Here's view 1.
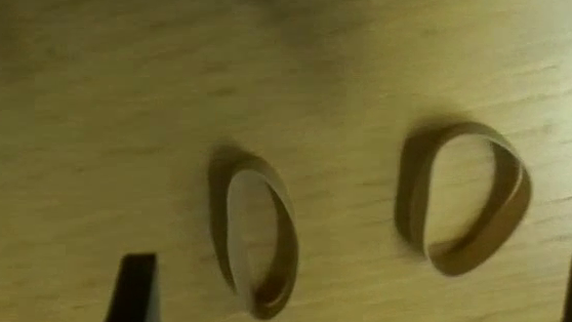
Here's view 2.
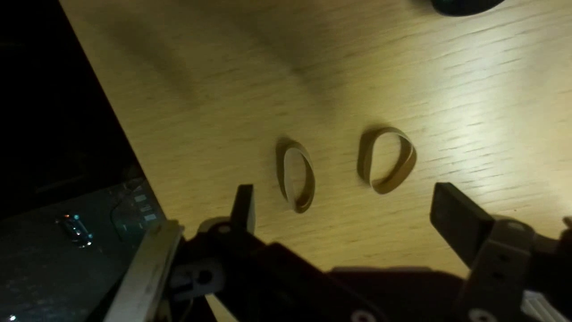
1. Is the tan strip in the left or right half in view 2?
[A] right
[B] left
A
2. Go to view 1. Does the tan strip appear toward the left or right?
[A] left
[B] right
B
